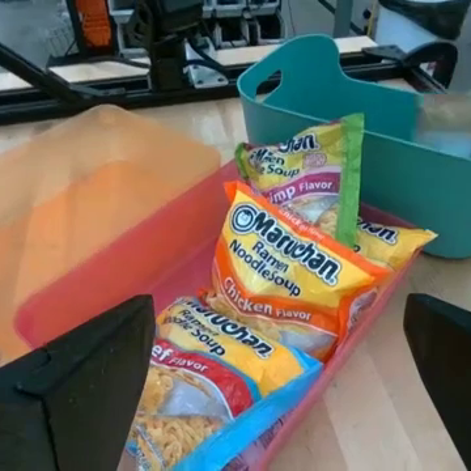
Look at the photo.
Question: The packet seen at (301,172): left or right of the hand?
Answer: The packet seen at (301,172)? right.

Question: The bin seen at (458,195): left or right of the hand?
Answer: The bin seen at (458,195)? right.

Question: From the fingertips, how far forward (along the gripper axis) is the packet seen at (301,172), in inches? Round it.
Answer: The packet seen at (301,172) is 9 inches ahead.

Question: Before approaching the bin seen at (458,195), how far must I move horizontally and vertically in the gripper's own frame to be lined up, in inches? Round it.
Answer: You'd move 6 inches right and 1 inch down.

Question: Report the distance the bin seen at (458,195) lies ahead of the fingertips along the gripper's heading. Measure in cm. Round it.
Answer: 22 centimeters ahead.

